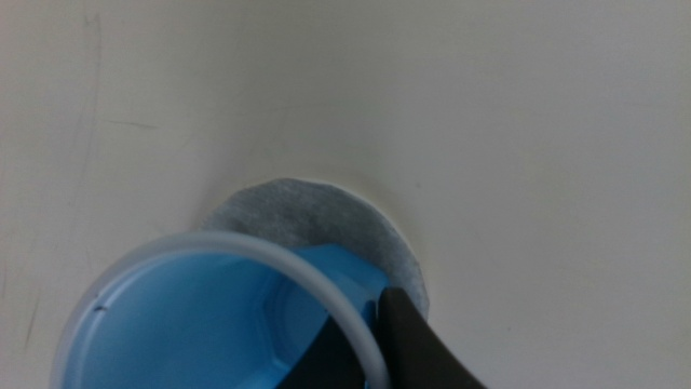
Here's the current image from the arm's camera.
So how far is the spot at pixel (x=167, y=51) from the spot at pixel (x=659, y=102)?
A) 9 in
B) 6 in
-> B
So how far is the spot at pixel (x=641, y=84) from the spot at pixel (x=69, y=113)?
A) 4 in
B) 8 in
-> B
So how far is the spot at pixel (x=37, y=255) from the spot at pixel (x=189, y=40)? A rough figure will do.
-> 4 in
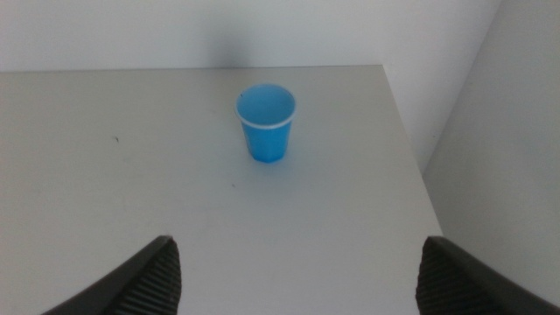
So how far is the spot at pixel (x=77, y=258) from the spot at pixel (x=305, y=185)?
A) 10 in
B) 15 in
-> A
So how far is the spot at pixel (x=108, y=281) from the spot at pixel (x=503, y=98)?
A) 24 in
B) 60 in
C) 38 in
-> A
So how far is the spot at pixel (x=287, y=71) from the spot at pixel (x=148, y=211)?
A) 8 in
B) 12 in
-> B
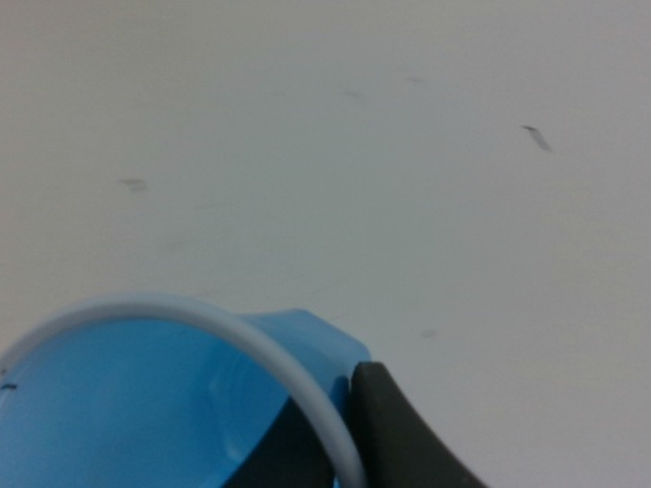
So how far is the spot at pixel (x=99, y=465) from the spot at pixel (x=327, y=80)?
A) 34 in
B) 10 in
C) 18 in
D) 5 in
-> B
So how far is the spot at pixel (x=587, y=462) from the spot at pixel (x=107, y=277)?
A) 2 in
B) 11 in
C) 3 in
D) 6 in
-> B
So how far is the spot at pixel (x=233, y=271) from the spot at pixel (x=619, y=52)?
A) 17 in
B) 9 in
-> B
